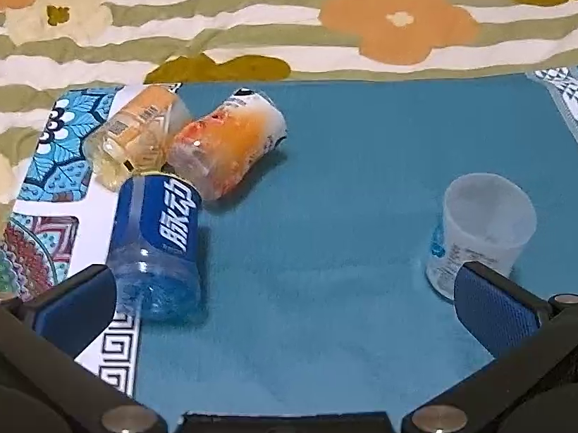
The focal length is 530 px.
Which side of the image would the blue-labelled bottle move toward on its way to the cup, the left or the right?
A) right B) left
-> A)
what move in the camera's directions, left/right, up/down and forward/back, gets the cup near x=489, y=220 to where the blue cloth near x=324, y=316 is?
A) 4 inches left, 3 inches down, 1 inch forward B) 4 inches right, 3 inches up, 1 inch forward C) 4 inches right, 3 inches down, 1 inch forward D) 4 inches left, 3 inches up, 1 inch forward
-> A)
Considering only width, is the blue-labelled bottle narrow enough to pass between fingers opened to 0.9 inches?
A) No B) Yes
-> A)
